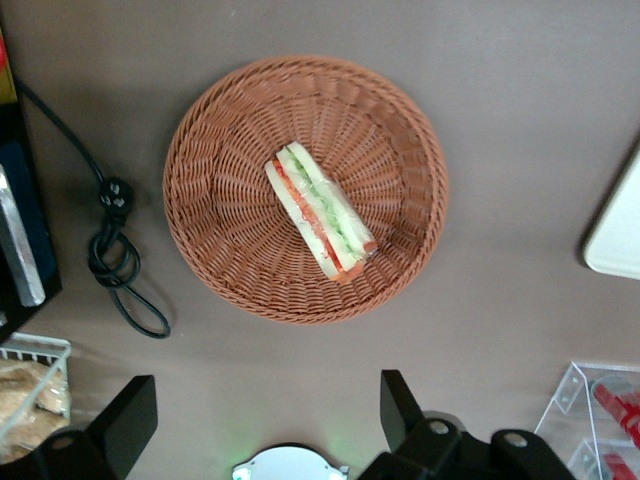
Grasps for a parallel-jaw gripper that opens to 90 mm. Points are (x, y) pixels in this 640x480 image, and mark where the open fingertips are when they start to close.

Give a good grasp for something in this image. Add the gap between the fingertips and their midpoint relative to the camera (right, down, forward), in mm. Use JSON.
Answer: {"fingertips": [[298, 261], [370, 210]], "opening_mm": 85, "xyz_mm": [10, -8, 364]}

